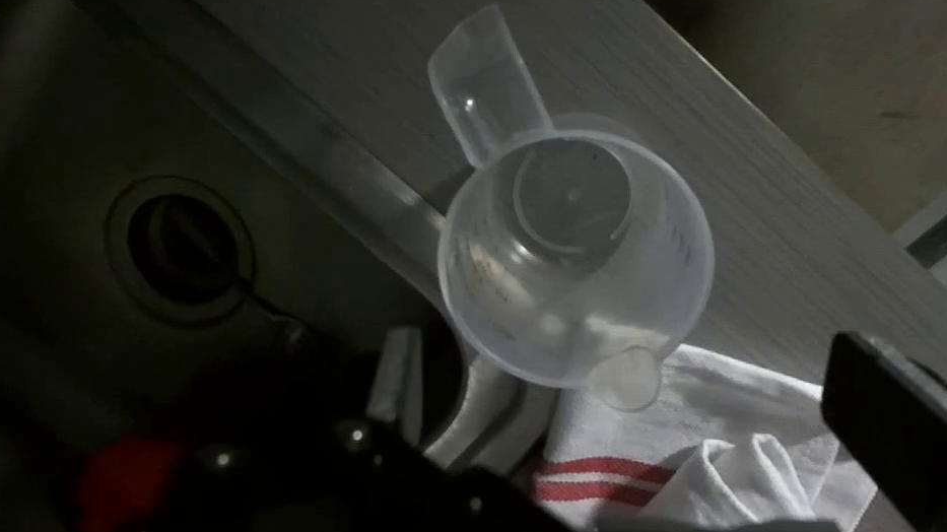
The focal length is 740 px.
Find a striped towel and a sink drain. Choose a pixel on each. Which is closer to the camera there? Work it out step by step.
Striped towel: pixel (728, 457), depth ≈ 31.7 cm
Sink drain: pixel (178, 239), depth ≈ 54.8 cm
Compare the depths: 31.7 < 54.8
Closer: striped towel
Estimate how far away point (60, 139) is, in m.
0.535
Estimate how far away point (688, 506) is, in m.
0.316
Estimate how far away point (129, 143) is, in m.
0.529
